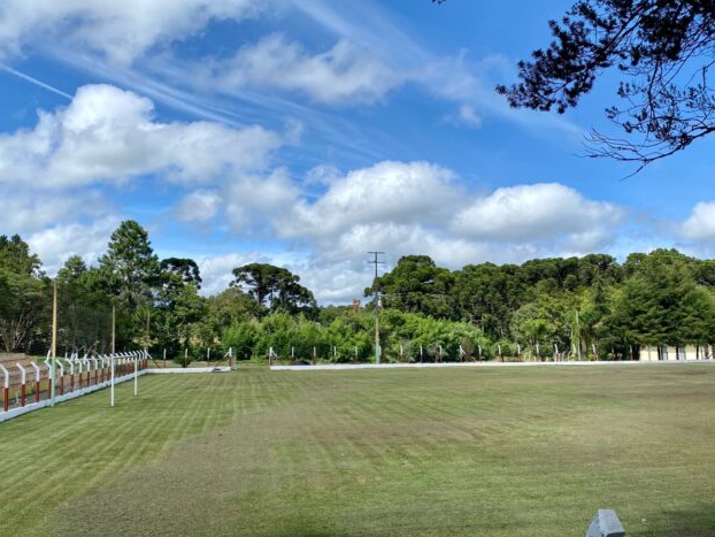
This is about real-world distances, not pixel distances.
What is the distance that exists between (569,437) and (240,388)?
57.4 ft

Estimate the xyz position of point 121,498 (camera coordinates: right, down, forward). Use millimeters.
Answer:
(-2687, 2621, 7179)

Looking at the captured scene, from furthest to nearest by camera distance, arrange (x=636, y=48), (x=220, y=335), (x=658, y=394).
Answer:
(x=220, y=335) → (x=658, y=394) → (x=636, y=48)

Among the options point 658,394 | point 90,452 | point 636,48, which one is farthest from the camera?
point 658,394

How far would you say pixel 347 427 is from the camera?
522 inches

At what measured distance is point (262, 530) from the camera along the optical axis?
5754mm

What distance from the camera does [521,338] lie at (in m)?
68.5

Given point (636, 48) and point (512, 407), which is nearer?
point (636, 48)

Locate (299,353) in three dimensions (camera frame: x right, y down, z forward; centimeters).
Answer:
(-504, 744, 5495)

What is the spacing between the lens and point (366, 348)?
58.5m

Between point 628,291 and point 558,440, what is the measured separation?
57.0 m

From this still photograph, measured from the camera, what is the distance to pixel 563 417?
47.7ft

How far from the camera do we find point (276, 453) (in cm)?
1012

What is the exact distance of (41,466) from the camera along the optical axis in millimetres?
9238

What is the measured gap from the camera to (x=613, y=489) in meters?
7.24

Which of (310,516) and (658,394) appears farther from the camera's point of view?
(658,394)

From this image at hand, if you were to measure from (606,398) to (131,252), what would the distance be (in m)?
52.3

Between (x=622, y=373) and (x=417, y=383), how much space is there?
600 inches

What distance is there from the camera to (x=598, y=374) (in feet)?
116

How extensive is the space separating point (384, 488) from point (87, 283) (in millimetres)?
57404

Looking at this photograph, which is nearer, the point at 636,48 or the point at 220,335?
the point at 636,48

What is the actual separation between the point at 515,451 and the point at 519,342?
61.7m

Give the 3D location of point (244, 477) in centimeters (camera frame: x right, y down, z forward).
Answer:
(-148, 274, 822)
